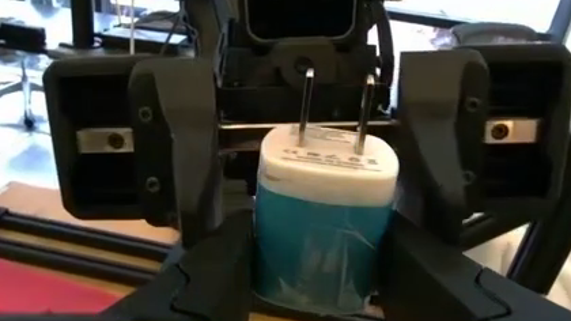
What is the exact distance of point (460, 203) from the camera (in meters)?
0.098

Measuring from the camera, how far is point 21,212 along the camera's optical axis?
0.638 metres

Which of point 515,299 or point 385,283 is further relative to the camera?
point 385,283

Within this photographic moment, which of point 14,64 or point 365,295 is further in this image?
point 14,64

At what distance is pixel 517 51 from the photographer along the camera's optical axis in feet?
0.502

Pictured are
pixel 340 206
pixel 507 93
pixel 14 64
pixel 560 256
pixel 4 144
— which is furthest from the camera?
pixel 14 64

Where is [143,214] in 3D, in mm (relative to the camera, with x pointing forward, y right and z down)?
(159, -52, 19)

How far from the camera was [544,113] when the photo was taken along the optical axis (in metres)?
0.162

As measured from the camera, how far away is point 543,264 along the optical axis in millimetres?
469

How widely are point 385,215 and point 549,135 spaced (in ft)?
0.344

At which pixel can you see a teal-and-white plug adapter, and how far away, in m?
(328,223), 0.088 m

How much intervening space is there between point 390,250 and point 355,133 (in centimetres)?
2.8

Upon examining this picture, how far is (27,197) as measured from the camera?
686mm

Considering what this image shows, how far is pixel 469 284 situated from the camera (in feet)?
0.226

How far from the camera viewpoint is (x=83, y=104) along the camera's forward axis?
0.518 feet

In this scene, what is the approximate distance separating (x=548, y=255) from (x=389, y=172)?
46.2cm

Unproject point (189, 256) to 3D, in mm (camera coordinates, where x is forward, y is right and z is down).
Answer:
(78, -17, 17)

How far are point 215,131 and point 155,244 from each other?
535 mm
